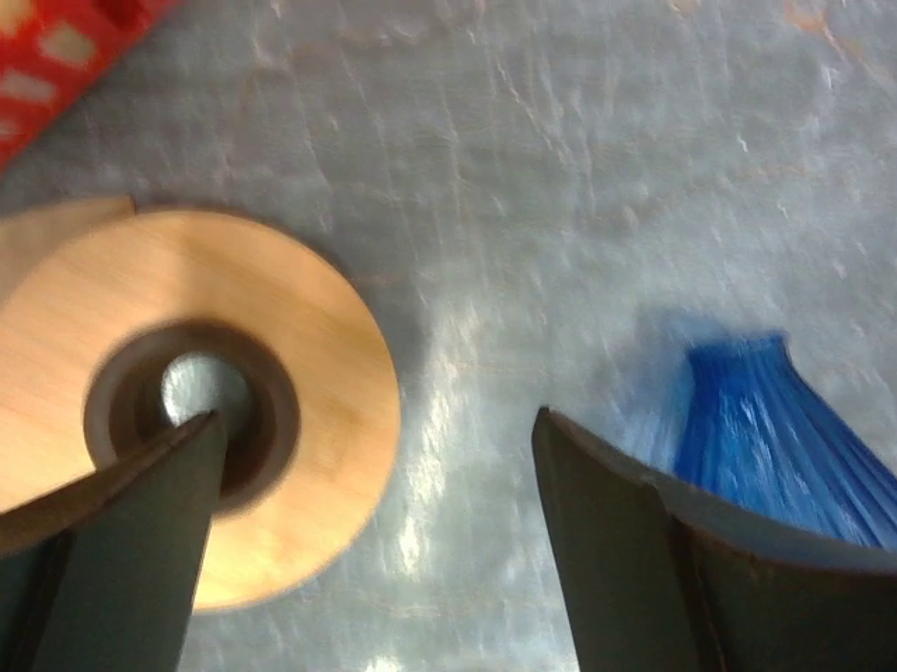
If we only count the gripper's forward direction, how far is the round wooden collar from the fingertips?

0.039 meters

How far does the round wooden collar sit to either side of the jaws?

0.055 meters left

